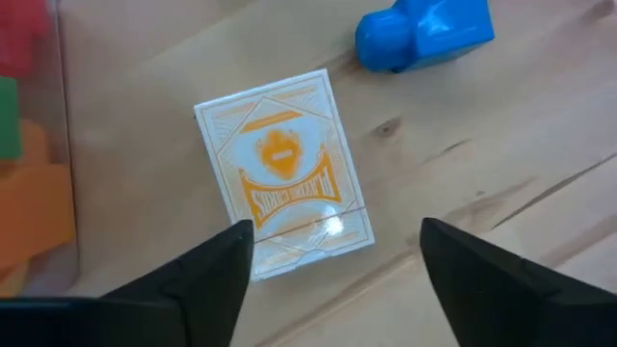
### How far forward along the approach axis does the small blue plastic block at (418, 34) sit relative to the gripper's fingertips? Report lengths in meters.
0.058 m forward.

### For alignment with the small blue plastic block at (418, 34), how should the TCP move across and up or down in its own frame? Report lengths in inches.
Move 1.5 in right and 2.7 in up.

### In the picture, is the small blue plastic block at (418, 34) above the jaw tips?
Yes.

